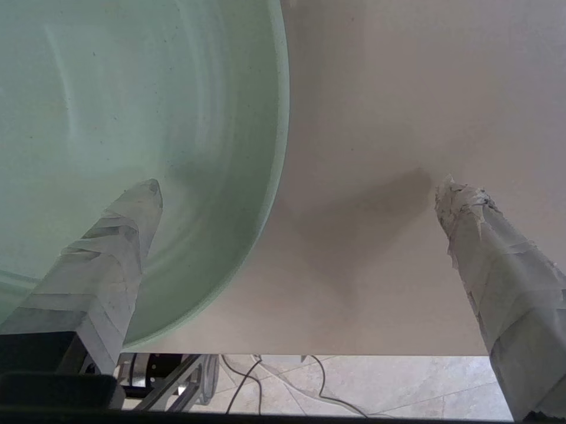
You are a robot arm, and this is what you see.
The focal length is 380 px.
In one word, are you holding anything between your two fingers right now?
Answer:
No
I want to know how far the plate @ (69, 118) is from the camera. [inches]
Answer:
5.7 in
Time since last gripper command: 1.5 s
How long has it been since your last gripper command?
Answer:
It has been 1.5 seconds since my last gripper command.
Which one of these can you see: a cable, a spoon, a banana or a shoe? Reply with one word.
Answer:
Cable
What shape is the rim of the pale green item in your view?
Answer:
Round and curved
